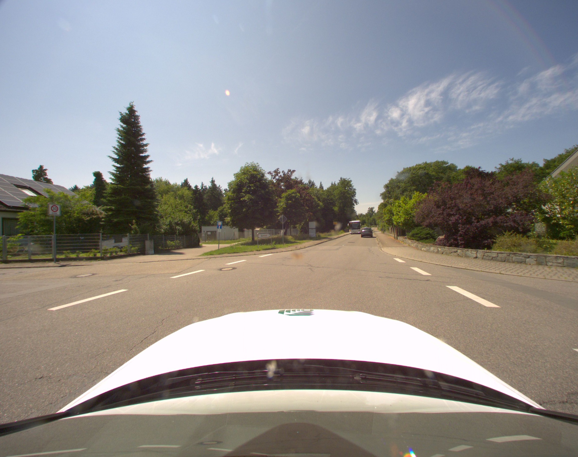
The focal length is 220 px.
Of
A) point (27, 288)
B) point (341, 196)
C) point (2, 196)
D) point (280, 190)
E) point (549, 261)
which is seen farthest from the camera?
point (341, 196)

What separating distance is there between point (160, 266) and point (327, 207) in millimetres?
63250

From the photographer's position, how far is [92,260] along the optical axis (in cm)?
1313

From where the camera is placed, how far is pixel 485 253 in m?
9.72

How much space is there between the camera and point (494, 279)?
20.5ft

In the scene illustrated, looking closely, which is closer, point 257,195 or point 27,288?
point 27,288

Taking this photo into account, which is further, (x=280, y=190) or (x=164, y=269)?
(x=280, y=190)

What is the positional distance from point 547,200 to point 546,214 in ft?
13.2

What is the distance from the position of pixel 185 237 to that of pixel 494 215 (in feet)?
94.2

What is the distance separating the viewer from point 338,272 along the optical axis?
7434 millimetres

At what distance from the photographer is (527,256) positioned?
8.50 metres

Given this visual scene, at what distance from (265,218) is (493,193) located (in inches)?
777

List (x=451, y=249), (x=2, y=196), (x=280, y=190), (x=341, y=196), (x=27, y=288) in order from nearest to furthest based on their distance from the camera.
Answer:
(x=27, y=288)
(x=451, y=249)
(x=2, y=196)
(x=280, y=190)
(x=341, y=196)

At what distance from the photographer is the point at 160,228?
25751mm

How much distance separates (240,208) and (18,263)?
15888mm

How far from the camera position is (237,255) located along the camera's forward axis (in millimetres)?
13815

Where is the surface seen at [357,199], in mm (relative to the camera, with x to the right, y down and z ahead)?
(20998, -8921, 70537)

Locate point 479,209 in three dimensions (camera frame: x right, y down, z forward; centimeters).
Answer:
(1042, -96, 1212)

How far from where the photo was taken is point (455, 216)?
12263 millimetres

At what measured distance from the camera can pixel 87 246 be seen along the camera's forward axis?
18802mm

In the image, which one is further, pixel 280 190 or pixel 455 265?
pixel 280 190

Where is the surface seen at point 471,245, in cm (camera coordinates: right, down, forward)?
(985, 99, 1195)

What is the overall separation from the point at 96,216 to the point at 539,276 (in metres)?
27.5
